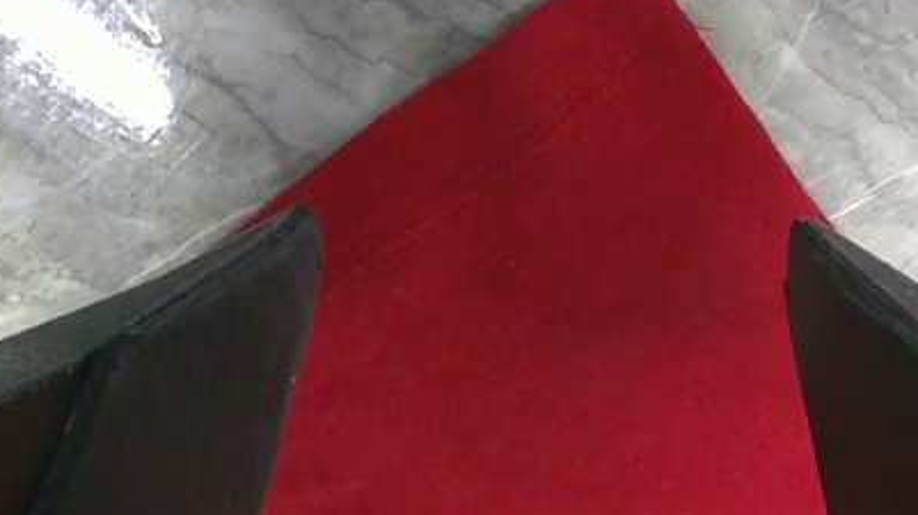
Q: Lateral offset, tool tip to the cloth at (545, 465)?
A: left 0.004 meters
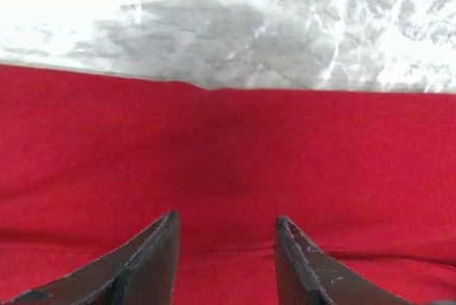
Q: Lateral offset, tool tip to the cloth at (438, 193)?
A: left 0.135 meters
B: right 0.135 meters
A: B: right 0.135 meters
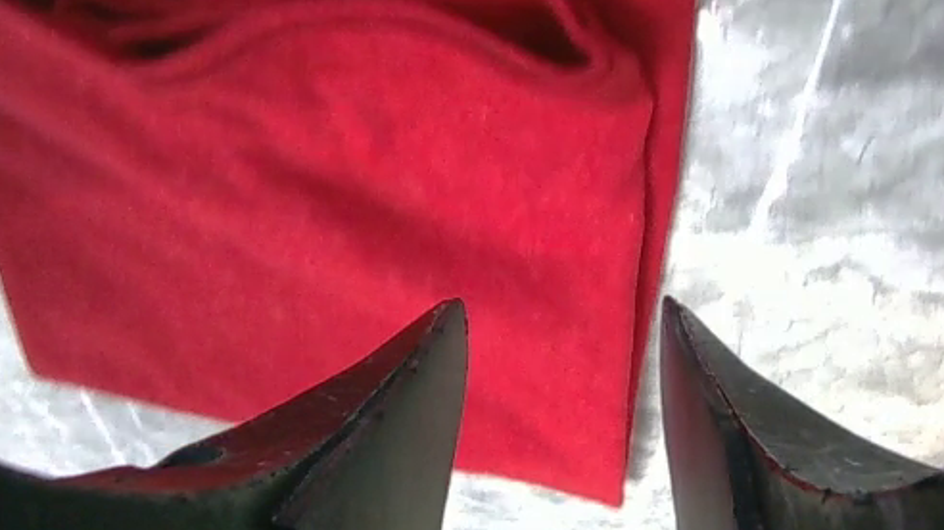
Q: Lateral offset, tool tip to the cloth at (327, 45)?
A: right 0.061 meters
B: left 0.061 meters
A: B: left 0.061 meters
